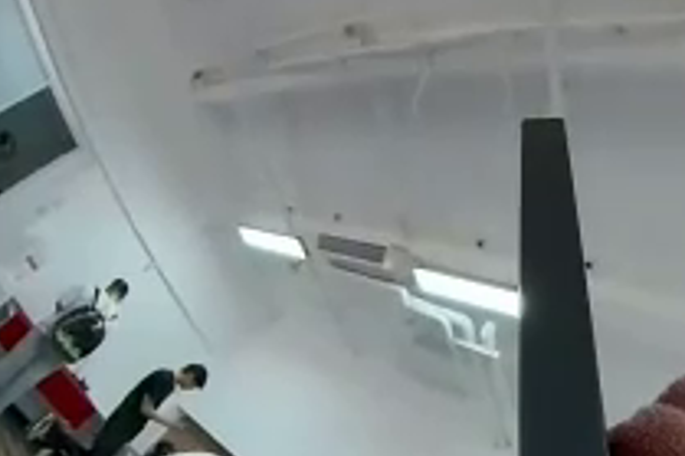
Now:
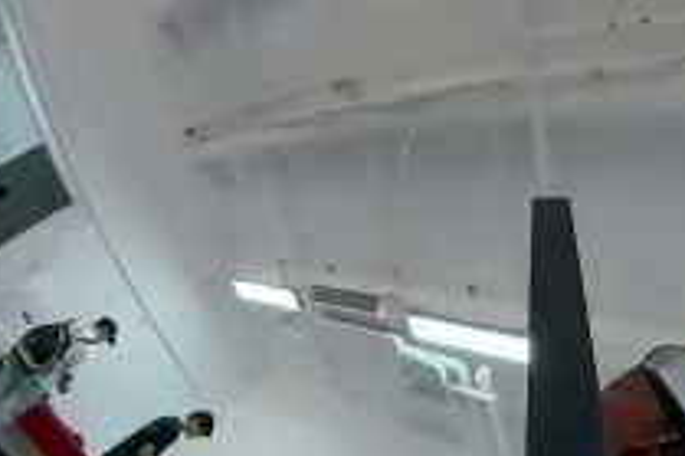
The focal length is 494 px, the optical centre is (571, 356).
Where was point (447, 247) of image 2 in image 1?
[456, 200]
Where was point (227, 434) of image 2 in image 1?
[229, 384]
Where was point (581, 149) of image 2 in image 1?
[599, 105]
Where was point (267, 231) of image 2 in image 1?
[274, 177]
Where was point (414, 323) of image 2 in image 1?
[421, 275]
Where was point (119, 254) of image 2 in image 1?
[125, 199]
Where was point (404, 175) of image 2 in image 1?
[416, 125]
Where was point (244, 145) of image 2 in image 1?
[253, 90]
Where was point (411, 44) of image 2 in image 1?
out of view
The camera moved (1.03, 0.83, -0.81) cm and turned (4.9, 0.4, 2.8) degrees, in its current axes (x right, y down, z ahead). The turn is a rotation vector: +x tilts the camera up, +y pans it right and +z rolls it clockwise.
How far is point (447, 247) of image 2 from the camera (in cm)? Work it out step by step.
In image 1: (456, 200)
Lens distortion: small
Corrected for the turn = (456, 200) rotated by (-4.9, -0.4, -2.8) degrees = (449, 251)
Parallax in y = 251 - 247 = 4 px, too small to triangulate
Depth ≈ 348.5 cm
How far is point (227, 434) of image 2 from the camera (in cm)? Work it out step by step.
In image 1: (229, 384)
Lens distortion: too large to triangulate
Depth ≈ 482.6 cm
